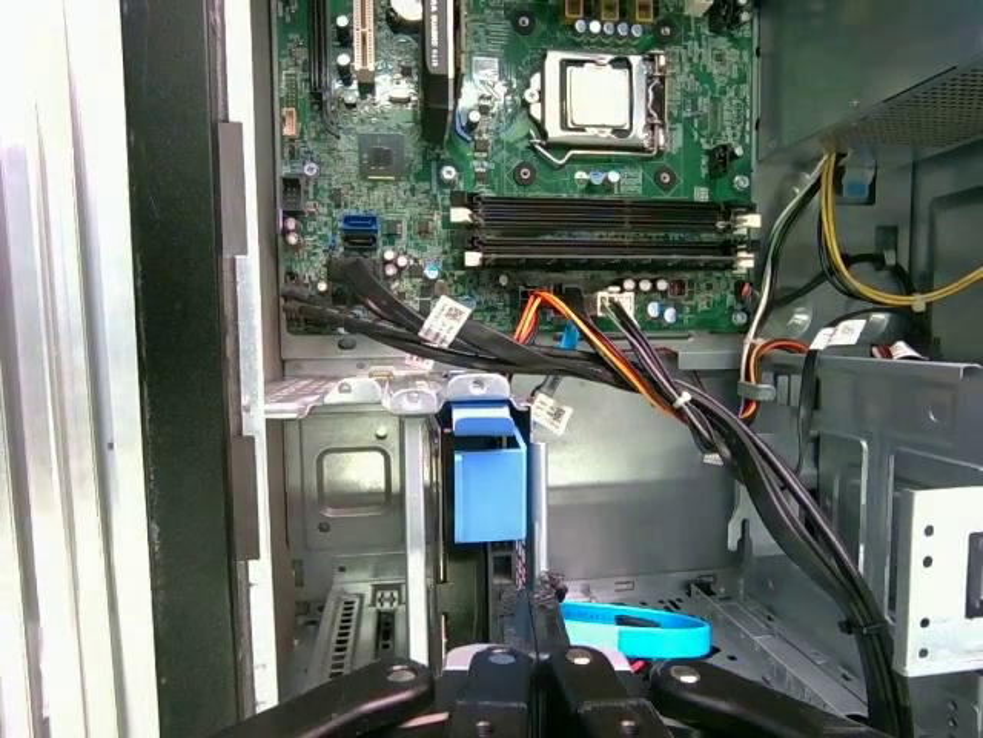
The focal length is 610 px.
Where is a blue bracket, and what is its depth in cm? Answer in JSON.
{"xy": [489, 445], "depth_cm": 17.5}
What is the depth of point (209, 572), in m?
0.15
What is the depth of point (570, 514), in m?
0.34
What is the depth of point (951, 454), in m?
0.21
